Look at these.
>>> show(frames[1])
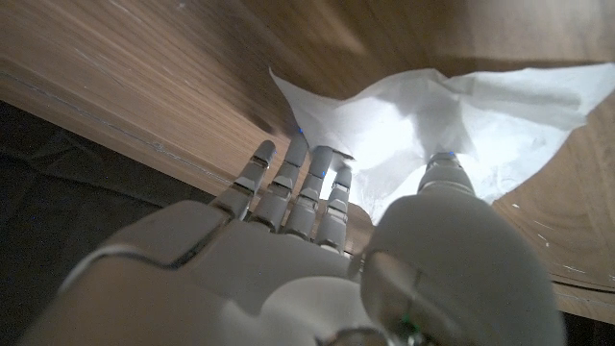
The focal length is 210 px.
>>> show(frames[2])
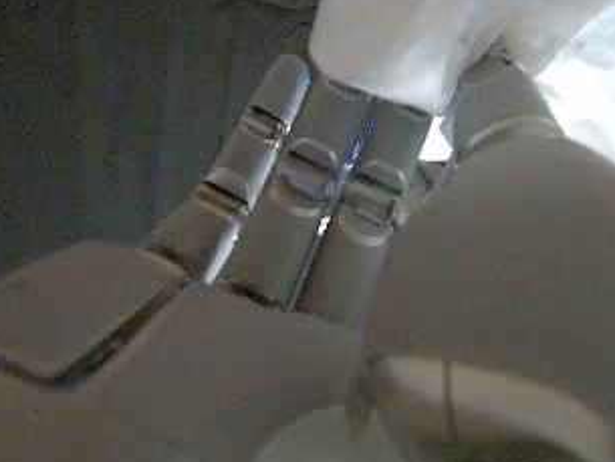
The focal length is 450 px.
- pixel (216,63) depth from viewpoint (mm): 624
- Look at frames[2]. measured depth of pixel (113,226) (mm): 715
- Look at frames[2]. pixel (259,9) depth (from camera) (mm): 598
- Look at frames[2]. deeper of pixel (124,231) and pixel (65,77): pixel (124,231)
